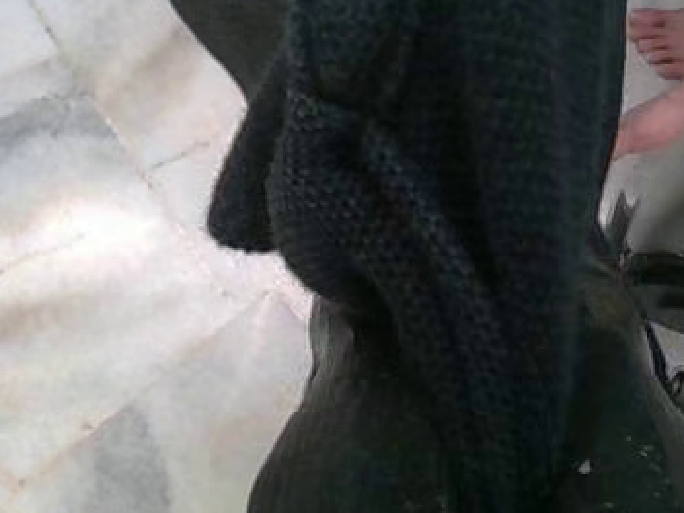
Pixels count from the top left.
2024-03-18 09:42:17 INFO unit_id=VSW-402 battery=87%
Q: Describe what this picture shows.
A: A dark knitted fabric item hangs over a dark, smooth-looking object above a pale tiled floor, with part of a person's bare feet visible at the upper right.
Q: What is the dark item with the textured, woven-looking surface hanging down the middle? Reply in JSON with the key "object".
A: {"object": "dark knitted fabric item"}
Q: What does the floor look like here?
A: It is a pale floor of marble-like tiles with grey and brownish patches.
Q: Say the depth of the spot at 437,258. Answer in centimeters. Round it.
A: about 6 cm
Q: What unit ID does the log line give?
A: The unit ID in the log line is VSW-402.
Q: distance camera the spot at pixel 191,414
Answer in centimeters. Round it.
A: about 75 cm
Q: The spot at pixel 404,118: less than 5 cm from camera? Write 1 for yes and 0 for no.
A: 0
